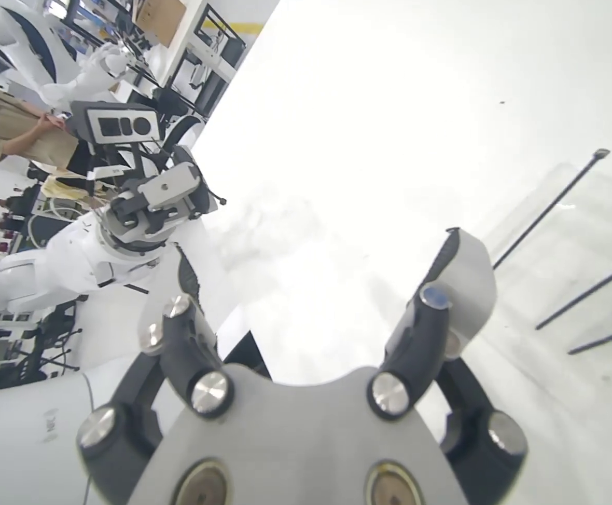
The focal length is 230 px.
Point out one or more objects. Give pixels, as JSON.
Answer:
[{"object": "thin black zip tie", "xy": [223, 201]}]

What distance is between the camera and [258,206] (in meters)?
0.387

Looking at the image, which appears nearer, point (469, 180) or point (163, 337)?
point (163, 337)

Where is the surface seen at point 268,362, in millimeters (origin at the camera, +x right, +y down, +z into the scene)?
(-44, 134, 308)

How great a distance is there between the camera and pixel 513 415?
0.511 ft

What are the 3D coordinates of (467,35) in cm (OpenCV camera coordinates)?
(16.4, -22.0, 20.1)

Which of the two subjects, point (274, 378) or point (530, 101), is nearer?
point (530, 101)

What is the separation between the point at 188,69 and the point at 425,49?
9.382 feet

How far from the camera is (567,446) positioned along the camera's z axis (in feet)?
0.452

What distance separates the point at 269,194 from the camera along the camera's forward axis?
37.1 centimetres

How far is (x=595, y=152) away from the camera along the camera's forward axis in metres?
0.140

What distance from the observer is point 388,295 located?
0.224m

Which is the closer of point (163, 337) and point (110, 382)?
point (163, 337)

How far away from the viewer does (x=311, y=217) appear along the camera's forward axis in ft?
1.012

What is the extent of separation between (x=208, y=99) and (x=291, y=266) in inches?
91.04

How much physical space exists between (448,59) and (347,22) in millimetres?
199

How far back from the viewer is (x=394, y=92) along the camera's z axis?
0.246 m

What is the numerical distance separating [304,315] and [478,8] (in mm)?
375
